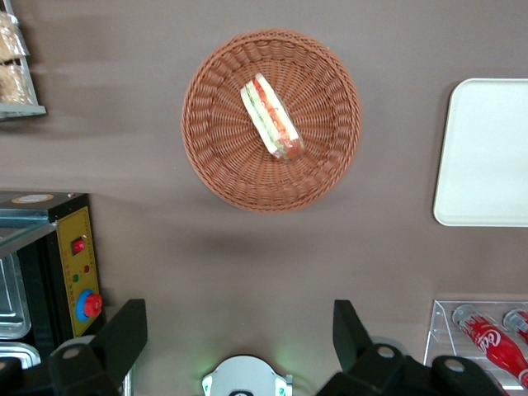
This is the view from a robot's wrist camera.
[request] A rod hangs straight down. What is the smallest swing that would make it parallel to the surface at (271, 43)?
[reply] 25 deg
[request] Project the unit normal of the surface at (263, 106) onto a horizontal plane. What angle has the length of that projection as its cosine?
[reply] 47 deg
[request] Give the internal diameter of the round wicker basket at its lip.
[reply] 274 mm
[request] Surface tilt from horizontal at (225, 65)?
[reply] 61 deg
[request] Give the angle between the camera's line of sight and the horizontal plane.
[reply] 76 deg
